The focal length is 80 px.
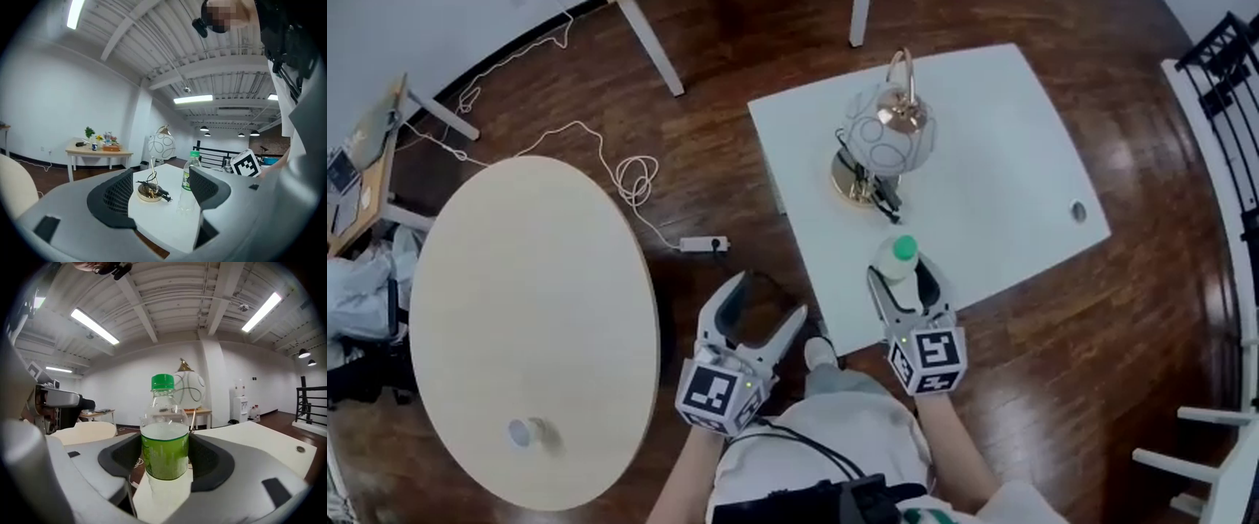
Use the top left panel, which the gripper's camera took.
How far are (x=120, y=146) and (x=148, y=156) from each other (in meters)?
1.371

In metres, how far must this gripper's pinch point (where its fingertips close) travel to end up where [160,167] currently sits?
0.821

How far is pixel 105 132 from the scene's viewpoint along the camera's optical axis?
5.852ft

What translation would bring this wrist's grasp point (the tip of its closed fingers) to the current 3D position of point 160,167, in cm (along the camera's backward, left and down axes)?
(-75.0, 2.0, 38.4)

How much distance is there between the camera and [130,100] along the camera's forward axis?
7.543 ft

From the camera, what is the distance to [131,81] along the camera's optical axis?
2112 mm

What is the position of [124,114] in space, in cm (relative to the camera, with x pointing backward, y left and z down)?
(-219.1, 114.6, -47.5)

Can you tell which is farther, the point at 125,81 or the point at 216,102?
the point at 216,102

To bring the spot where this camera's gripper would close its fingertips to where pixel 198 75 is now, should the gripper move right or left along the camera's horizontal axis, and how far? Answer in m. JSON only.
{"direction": "right", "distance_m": 0.891}

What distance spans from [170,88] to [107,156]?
9.961 ft

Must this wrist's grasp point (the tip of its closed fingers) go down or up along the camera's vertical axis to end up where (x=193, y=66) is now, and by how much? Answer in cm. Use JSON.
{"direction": "up", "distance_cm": 160.7}

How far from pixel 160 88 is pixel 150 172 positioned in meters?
3.210

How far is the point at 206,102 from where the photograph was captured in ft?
10.691

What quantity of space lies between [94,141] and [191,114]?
5803mm

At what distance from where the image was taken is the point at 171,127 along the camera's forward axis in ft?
14.537

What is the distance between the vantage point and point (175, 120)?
15.748 ft

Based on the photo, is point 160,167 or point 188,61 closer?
point 160,167

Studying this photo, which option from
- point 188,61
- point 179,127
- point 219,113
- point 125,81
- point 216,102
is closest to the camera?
point 188,61

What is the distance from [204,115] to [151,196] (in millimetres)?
5755

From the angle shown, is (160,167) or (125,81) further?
(125,81)

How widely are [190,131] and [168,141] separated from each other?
672.0 centimetres

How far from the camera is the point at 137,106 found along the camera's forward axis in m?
2.275

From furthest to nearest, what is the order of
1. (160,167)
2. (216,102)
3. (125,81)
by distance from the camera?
(216,102) > (125,81) > (160,167)

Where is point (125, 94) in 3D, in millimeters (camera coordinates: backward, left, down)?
(-2133, 1115, -1113)

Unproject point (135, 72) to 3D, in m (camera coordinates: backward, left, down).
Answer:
(-2.193, 0.895, -1.929)

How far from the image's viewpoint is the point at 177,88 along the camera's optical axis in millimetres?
2872

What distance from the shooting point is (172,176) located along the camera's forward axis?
660mm
